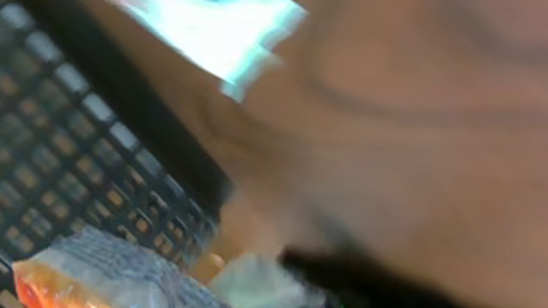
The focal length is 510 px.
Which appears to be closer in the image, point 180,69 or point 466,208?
point 466,208

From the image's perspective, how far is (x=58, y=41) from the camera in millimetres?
431

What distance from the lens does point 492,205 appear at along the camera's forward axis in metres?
0.200

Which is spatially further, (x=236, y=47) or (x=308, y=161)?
(x=308, y=161)

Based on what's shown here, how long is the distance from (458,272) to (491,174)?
102 millimetres

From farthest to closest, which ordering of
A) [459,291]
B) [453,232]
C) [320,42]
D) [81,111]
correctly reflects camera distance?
[81,111]
[459,291]
[453,232]
[320,42]

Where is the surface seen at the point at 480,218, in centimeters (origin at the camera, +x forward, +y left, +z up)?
(21.3, -8.0, -2.6)

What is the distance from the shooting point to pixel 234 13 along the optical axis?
188mm

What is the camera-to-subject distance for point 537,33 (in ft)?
0.425

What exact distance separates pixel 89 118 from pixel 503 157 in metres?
0.369

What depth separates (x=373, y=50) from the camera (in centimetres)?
17.8

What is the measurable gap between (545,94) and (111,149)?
392mm

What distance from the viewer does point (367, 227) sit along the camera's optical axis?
315mm

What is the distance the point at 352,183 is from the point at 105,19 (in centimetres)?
24.4

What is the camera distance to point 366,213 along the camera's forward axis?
301mm

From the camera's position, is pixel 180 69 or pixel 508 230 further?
pixel 180 69

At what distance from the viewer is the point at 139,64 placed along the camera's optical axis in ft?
1.390

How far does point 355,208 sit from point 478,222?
0.097m

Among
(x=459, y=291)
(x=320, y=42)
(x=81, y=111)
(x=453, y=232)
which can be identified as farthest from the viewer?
(x=81, y=111)

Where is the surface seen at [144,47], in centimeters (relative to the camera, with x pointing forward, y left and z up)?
(37.5, 9.8, 8.0)

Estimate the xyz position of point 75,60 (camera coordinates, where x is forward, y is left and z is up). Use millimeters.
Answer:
(439, 179, 85)

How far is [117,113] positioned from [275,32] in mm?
290

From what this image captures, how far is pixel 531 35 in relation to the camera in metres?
0.131
